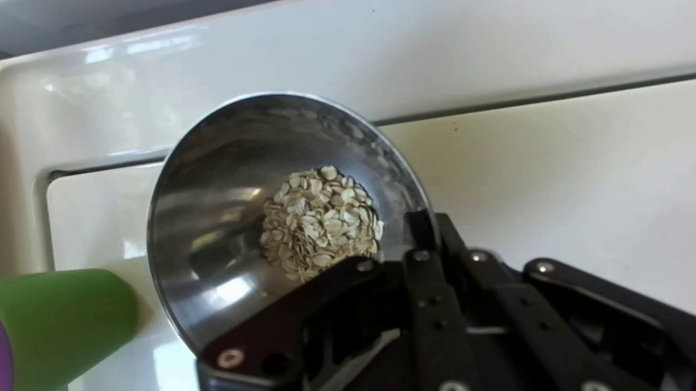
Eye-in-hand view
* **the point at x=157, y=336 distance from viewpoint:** 26.8 centimeters
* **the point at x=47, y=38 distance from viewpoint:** 40.2 centimeters
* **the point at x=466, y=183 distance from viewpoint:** 23.4 centimeters
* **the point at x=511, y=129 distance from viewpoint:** 22.9 centimeters
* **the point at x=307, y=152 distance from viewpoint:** 20.2 centimeters
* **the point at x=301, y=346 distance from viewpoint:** 9.2 centimeters
